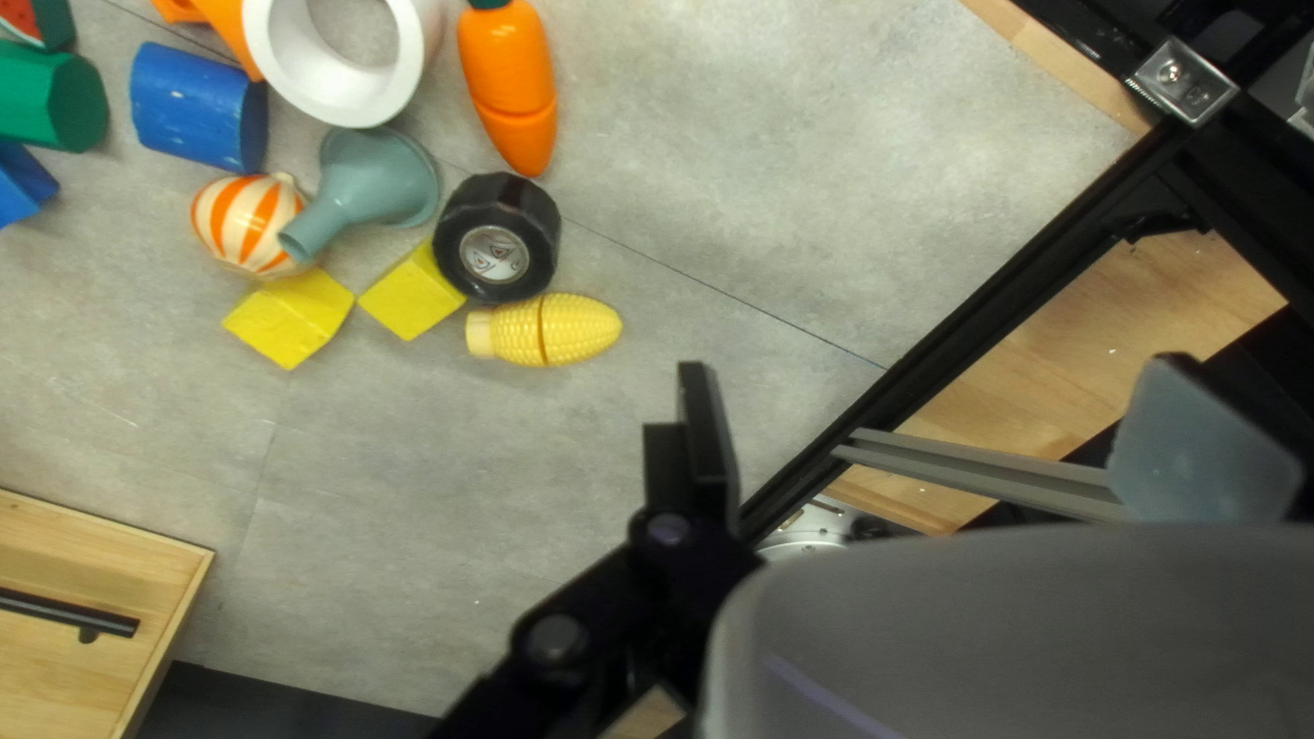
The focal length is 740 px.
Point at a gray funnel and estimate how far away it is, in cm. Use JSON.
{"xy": [380, 188], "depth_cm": 32.3}
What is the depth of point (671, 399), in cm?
43.8
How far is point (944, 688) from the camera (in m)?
0.066
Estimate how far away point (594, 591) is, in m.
0.103
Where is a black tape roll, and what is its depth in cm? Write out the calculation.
Pixel: (499, 224)
Edge pixels: (440, 218), (556, 257)
Span in the image = √((556 - 440)² + (257 - 218)²) = 122 px
Real span ≈ 5.3 cm
Depth = focal length · real span / span in the image = 740 · 5.3 / 122 = 32.1 cm
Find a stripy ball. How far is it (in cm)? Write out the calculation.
Pixel: (243, 206)
Edge pixels: (244, 175), (253, 276)
Span in the image = √((253 - 244)² + (276 - 175)²) = 101 px
Real span ≈ 4.2 cm
Depth = focal length · real span / span in the image = 740 · 4.2 / 101 = 30.8 cm
